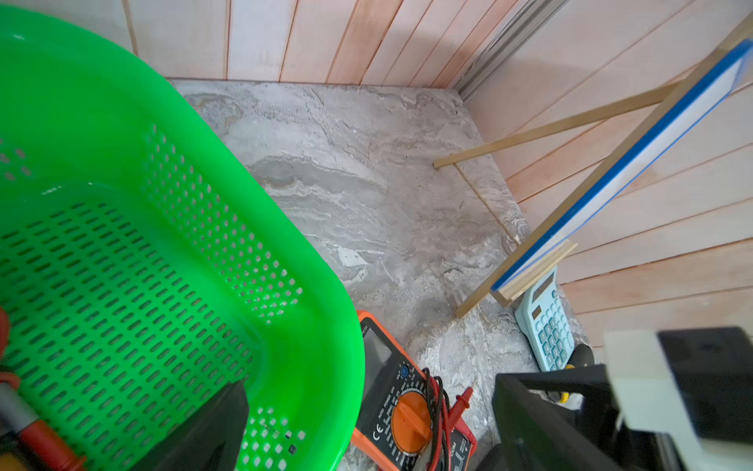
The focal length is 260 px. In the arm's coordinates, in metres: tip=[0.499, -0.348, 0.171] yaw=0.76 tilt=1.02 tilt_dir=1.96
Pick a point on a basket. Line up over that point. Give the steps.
Basket: pixel (168, 291)
Where the gripper would land: (288, 384)
Offset right in the picture ≈ -0.086 m
Offset up in the picture ≈ 0.057 m
Picture right, in the arm's axes = (cos(yaw), sin(yaw)) = (cos(0.76), sin(0.76)) = (0.725, 0.689)
Picture up, in the arm's axes = (-sin(yaw), cos(yaw)) = (-0.689, 0.725)
Move = offset right × picture right + offset up × picture up = -0.086 × (0.725, 0.689) + 0.057 × (-0.689, 0.725) = (-0.102, -0.018) m
Target = tip + move = (0.499, -0.348) + (-0.102, -0.018) = (0.397, -0.366) m
Distance to move = √((-0.102)² + (-0.018)²) = 0.104 m
Lined up already (within 0.02 m)? 0.104 ≥ 0.02, so no
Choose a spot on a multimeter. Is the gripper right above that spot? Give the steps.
Multimeter: pixel (393, 424)
Where the gripper would land: (288, 384)
Offset right in the picture ≈ 0.088 m
Offset up in the picture ≈ -0.028 m
Picture right, in the arm's axes = (cos(yaw), sin(yaw)) = (cos(0.76), sin(0.76)) = (0.725, 0.689)
Picture up, in the arm's axes = (-sin(yaw), cos(yaw)) = (-0.689, 0.725)
Move = offset right × picture right + offset up × picture up = 0.088 × (0.725, 0.689) + (-0.028) × (-0.689, 0.725) = (0.083, 0.040) m
Target = tip + move = (0.499, -0.348) + (0.083, 0.040) = (0.582, -0.308) m
Distance to move = √(0.083² + 0.040²) = 0.092 m
Lined up (within 0.02 m)? 0.092 ≥ 0.02, so no
